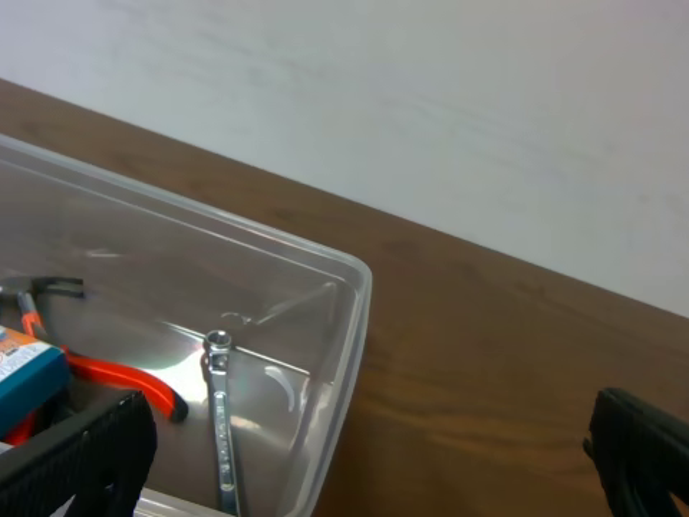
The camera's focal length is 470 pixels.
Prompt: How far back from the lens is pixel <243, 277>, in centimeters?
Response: 32cm

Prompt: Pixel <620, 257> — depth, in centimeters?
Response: 58cm

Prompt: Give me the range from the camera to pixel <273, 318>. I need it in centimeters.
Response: 33cm

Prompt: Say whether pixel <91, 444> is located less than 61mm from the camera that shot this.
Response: no

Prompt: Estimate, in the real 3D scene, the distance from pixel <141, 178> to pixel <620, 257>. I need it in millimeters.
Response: 586mm

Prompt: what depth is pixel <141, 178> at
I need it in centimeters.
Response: 51cm

